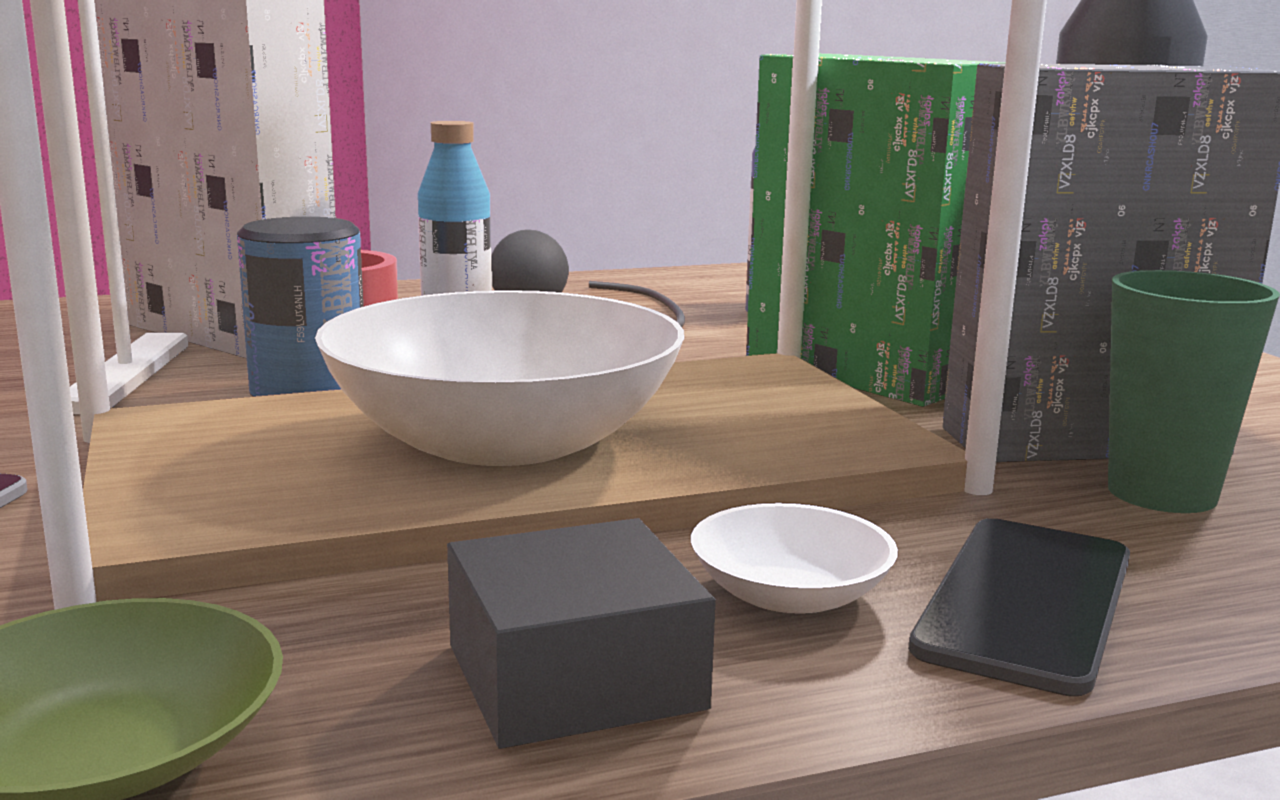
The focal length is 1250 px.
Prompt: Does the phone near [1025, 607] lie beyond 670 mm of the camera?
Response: No.

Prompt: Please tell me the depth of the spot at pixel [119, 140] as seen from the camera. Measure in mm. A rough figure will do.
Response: The distance from the camera to the spot at pixel [119, 140] is 919 mm.

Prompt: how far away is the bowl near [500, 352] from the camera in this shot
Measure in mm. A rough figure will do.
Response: The bowl near [500, 352] is at a depth of 745 mm.

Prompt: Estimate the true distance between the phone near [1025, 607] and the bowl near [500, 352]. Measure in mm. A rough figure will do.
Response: The 3D distance between the phone near [1025, 607] and the bowl near [500, 352] comes to 352 mm.

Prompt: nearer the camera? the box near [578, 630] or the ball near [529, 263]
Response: Depth-wise, of the box near [578, 630] and the ball near [529, 263], the nearer is the box.

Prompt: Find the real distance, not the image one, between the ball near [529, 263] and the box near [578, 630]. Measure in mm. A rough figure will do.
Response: distance from the ball near [529, 263] to the box near [578, 630] is roughly 614 mm

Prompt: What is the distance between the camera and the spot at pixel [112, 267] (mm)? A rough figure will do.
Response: The camera sees the spot at pixel [112, 267] at a depth of 805 mm.

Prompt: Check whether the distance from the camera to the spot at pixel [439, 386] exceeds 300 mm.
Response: Yes.

